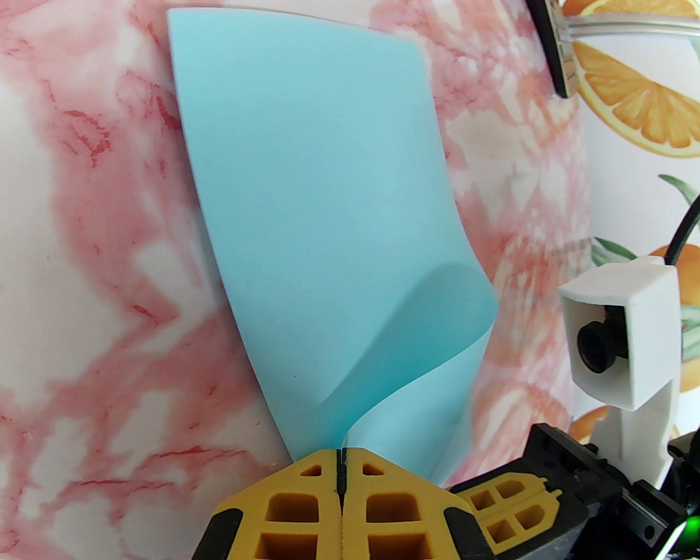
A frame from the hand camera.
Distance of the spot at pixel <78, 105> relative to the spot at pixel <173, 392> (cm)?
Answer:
6.1cm
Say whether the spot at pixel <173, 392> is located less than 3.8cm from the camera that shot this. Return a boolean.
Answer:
false
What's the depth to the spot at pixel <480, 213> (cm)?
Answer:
15.6cm
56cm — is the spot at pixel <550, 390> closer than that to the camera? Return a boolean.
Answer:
true
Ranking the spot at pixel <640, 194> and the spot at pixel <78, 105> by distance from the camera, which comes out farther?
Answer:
the spot at pixel <640, 194>
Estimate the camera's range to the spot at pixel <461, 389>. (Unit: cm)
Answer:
15.5cm
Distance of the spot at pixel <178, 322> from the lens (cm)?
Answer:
6.8cm
